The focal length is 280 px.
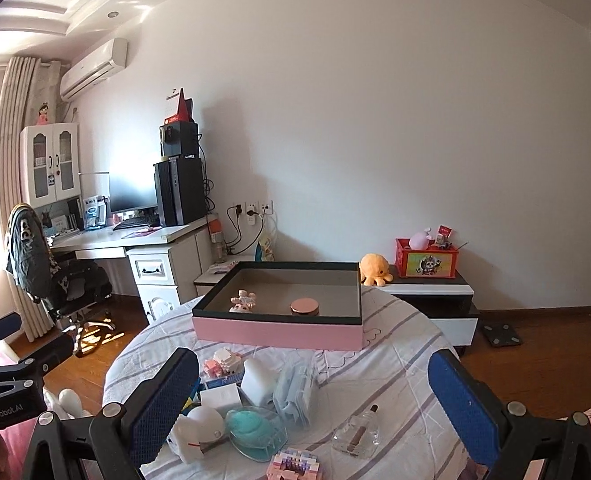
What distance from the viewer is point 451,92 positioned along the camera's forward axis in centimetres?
128.0

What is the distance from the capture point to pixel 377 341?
402mm

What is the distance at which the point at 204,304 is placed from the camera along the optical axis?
18.56 inches

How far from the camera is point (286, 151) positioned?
1558 millimetres

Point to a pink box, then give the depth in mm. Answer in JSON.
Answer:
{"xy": [278, 332], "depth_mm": 406}

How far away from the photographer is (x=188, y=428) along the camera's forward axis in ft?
0.688

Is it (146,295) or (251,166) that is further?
(251,166)

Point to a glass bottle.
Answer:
[356,434]

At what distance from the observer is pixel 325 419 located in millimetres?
264

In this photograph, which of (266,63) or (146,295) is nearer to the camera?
(146,295)

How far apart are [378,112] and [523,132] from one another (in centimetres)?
99.3

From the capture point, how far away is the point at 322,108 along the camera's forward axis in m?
1.462

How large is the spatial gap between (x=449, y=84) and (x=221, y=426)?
1834 mm

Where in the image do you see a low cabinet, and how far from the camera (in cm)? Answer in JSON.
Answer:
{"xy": [432, 294], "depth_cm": 119.7}

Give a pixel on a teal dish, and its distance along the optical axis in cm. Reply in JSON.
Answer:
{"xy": [256, 430], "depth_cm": 22.8}

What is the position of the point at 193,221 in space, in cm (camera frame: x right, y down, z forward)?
(-57.5, -11.2, 148.9)

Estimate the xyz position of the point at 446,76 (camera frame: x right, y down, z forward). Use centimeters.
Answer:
(87.1, -102.0, 126.2)

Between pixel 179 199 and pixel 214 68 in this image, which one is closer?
pixel 179 199

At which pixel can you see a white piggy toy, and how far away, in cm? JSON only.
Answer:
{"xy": [193, 432], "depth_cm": 20.9}

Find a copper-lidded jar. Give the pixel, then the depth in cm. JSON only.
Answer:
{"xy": [305, 307], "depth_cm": 42.1}

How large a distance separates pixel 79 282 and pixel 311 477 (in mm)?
2014

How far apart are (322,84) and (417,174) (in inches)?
29.81

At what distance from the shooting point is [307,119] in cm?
149.4
